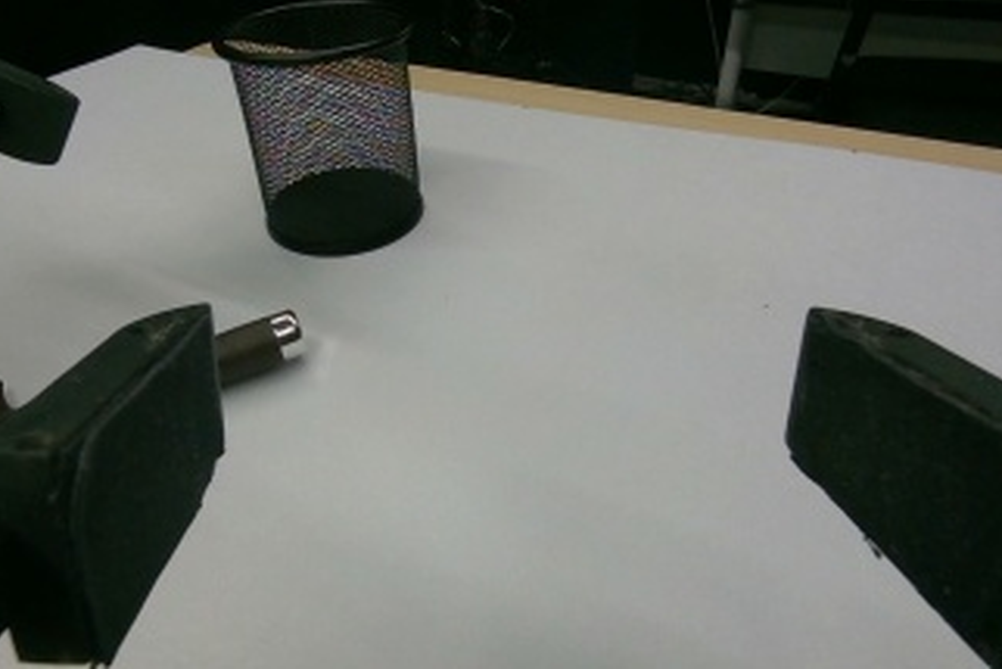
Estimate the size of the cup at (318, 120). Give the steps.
Actual size ≈ 12.4 cm
Endpoints: (308, 4), (330, 252)
Size in pixels = √((330 − 308)² + (252 − 4)²) = 249 px
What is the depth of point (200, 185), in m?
0.400
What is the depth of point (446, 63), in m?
1.730
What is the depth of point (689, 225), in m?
0.334
